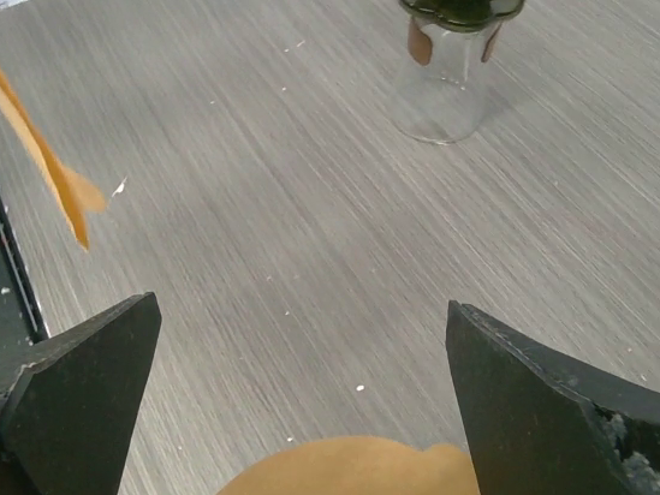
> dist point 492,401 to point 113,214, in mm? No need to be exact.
~417 mm.
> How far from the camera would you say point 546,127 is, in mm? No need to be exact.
~498 mm.
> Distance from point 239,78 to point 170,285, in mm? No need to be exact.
~236 mm.
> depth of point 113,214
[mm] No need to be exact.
~457 mm.
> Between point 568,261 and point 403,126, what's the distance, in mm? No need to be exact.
~190 mm.
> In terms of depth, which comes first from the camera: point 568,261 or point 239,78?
Point 568,261.
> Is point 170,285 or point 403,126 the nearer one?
Point 170,285.
